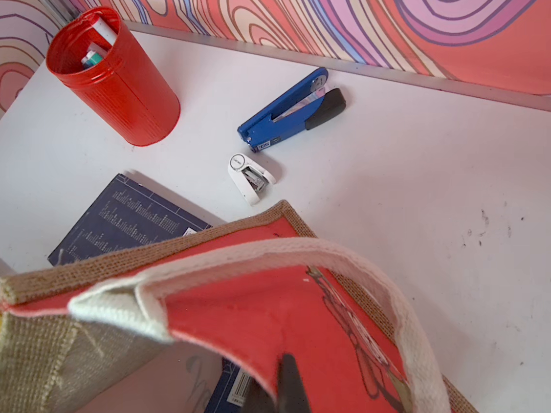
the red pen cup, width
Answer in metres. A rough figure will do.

approx. 0.10 metres

